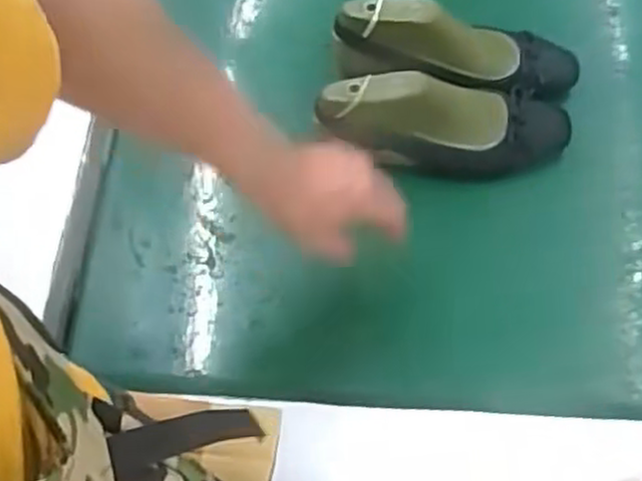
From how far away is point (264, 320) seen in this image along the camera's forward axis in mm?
711

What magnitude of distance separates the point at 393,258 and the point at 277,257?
0.389 ft

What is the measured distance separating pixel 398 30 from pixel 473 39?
7.6cm

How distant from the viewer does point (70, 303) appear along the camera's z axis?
74.7 centimetres

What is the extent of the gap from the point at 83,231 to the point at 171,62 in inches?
12.73

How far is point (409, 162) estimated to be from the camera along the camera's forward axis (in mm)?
753

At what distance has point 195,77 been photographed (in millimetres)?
503

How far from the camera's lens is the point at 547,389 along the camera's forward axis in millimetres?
652

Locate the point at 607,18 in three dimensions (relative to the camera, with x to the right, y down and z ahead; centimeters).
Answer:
(32.8, -25.1, 83.0)

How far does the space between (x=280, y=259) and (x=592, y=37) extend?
1.422ft

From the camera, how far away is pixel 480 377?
0.667m

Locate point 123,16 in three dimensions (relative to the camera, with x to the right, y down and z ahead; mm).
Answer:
(-117, -134, 460)

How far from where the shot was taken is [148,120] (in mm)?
517

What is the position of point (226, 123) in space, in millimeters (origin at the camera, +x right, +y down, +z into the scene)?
(-65, -81, 531)

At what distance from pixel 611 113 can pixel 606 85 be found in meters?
0.039

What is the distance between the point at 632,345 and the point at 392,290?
23.1 cm

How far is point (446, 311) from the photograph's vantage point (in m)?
0.686

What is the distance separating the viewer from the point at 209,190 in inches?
30.44
